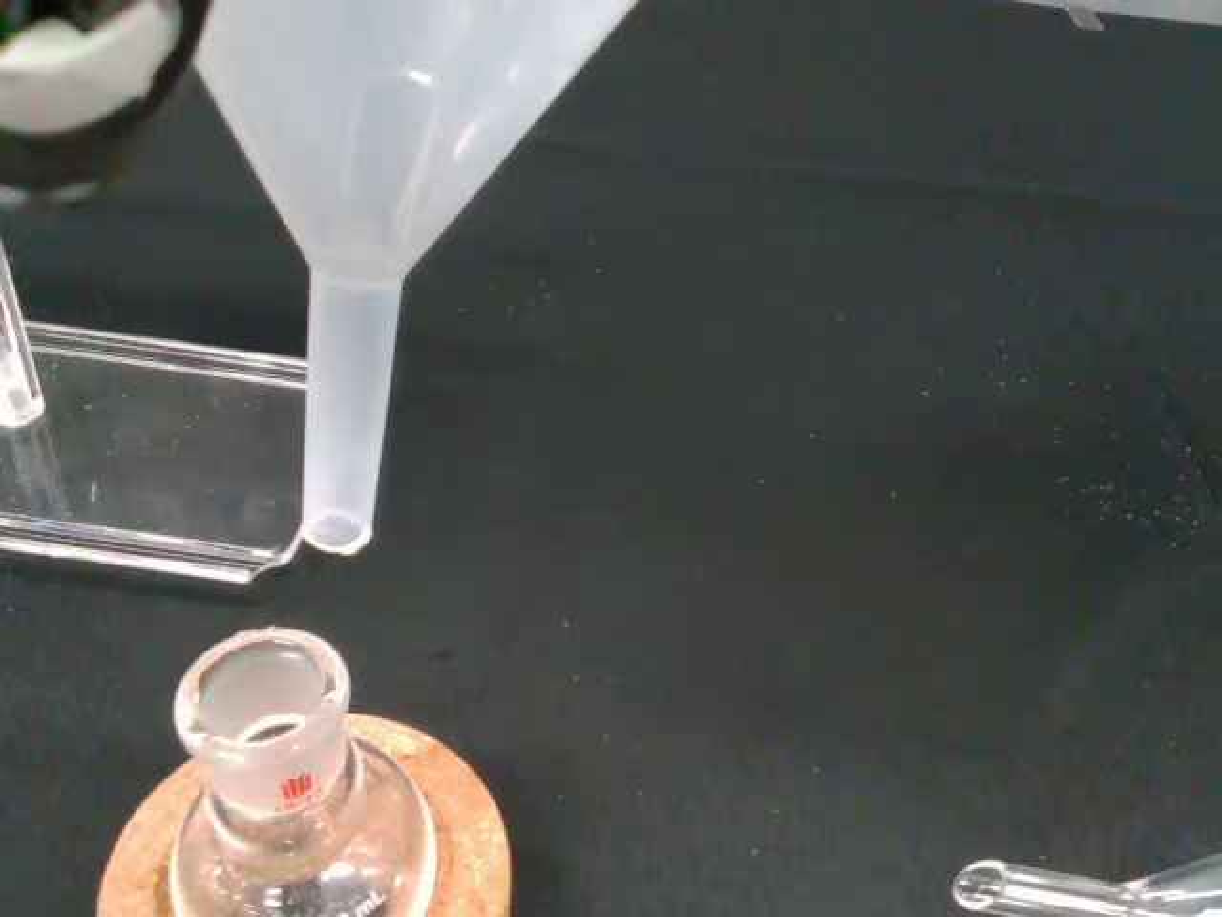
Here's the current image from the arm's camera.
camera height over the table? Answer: 0.24 meters
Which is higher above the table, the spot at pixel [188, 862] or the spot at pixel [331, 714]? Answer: The spot at pixel [331, 714]
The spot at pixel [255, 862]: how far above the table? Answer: 0.05 meters
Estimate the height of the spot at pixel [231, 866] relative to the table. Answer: 0.05 meters
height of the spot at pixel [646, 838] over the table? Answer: 0.00 meters
